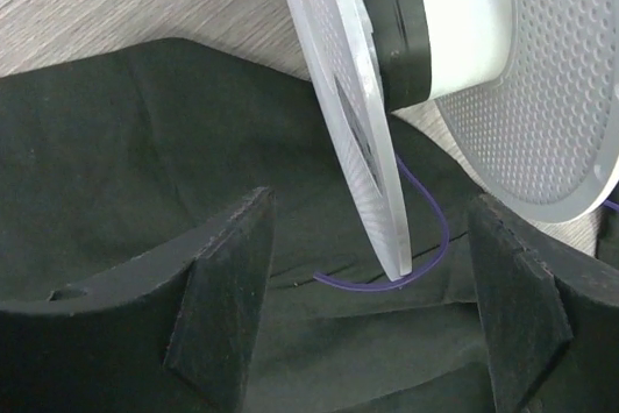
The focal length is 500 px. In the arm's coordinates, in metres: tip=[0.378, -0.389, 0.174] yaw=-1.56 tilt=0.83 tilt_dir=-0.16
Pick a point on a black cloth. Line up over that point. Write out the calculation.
Black cloth: pixel (61, 164)
Going straight down, the gripper lands at: (329, 157)
Gap right in the image ≈ -0.143 m
Gap up in the image ≈ -0.002 m
Image right, in the arm's axes = (cos(yaw), sin(yaw)) = (cos(-1.56), sin(-1.56)) = (0.011, -1.000)
Image up, in the arm's axes = (-sin(yaw), cos(yaw)) = (1.000, 0.011)
Move = gap right * image right + gap up * image up = -0.143 * (0.011, -1.000) + (-0.002) * (1.000, 0.011) = (-0.004, 0.143) m
Target = tip + move = (0.378, -0.389) + (-0.004, 0.143) = (0.374, -0.246) m
Distance to move = sqrt((-0.004)^2 + 0.143^2) = 0.143 m
Lined up to begin with (within 0.02 m)? 0.143 >= 0.02, so no
